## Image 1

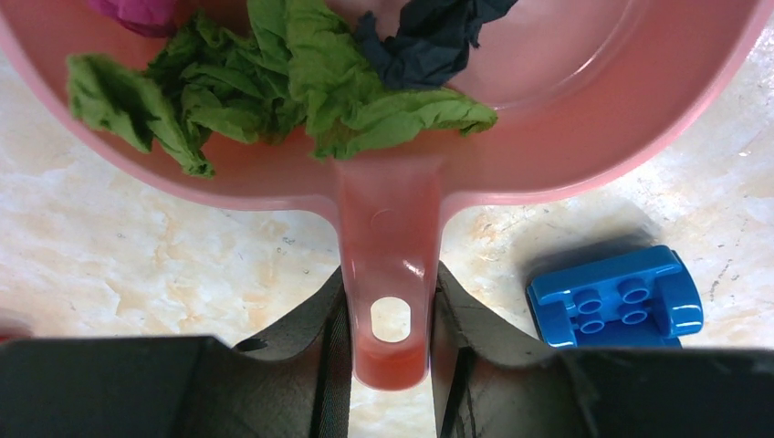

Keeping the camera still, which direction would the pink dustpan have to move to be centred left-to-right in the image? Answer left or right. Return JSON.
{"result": "left"}
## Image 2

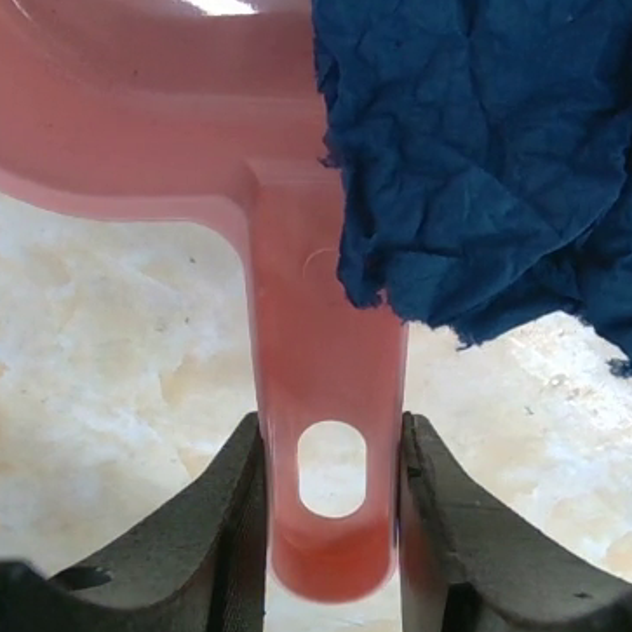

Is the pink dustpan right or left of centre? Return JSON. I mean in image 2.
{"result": "left"}
